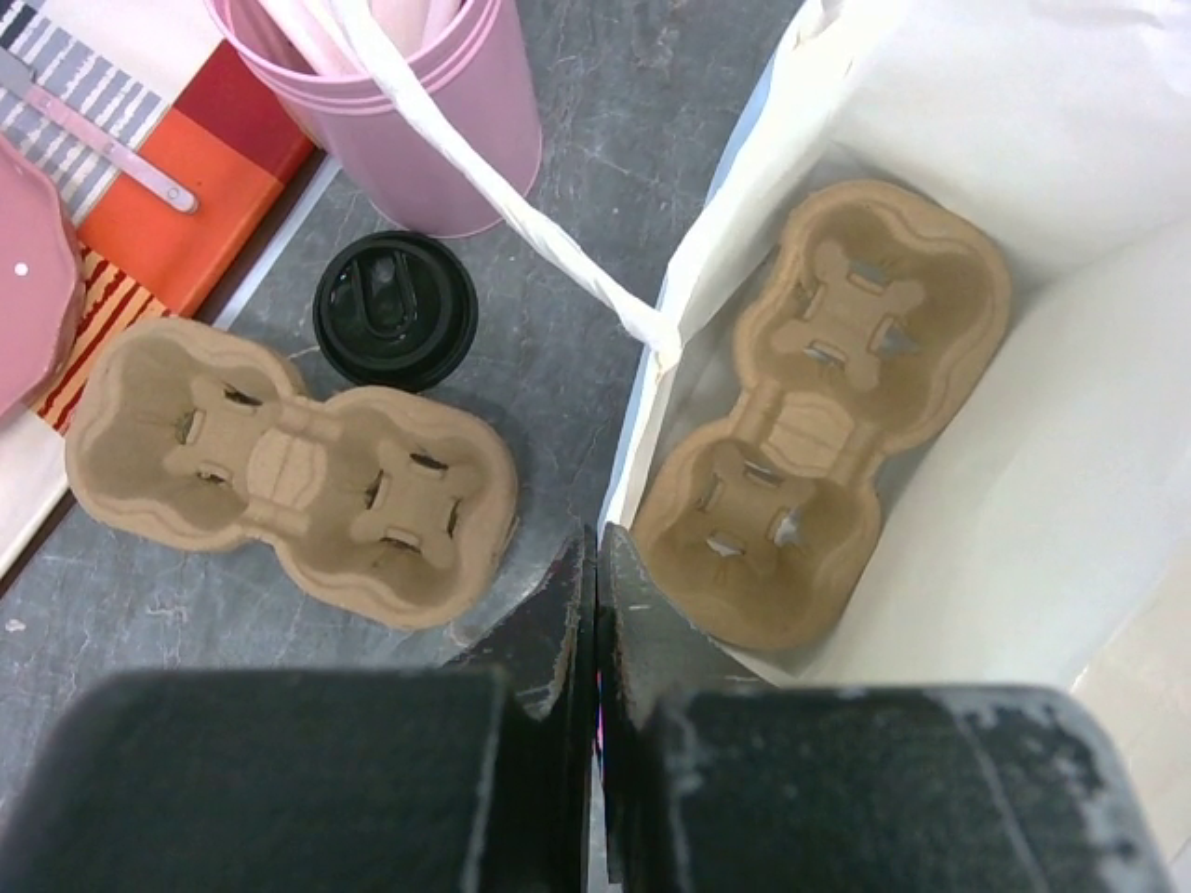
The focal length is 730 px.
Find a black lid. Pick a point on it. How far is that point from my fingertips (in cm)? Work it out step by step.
Where the fingertips would meet: at (598, 540), depth ≈ 14.9 cm
Black lid: at (395, 298), depth ≈ 38.6 cm
Forward = object depth − fingertip depth = 38.6 − 14.9 = 23.7 cm
Right of the fingertips ≈ -11.0 cm
Down from the fingertips ≈ -9.8 cm
Total distance = √(forward² + right² + down²) = √(23.7² + (-11.0)² + (-9.8)²) = 27.9 cm
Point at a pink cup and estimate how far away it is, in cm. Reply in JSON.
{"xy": [473, 69], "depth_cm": 27.8}
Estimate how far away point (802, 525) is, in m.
0.370
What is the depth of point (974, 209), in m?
0.290
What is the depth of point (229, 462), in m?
0.383
